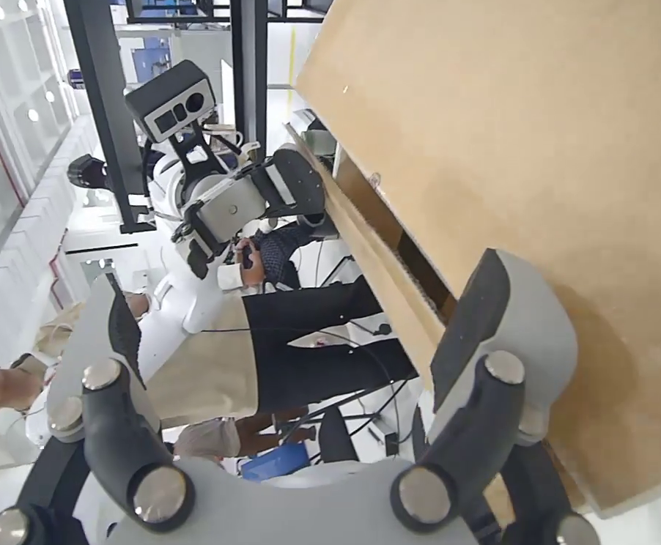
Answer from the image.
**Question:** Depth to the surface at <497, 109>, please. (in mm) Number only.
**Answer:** 131

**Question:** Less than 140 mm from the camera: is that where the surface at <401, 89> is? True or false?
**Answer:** False.

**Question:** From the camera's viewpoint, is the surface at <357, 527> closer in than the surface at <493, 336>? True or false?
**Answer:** True.

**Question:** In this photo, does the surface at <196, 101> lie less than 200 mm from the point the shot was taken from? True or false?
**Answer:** False.

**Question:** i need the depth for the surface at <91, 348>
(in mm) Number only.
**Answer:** 86

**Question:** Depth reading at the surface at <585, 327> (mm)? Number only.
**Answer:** 104

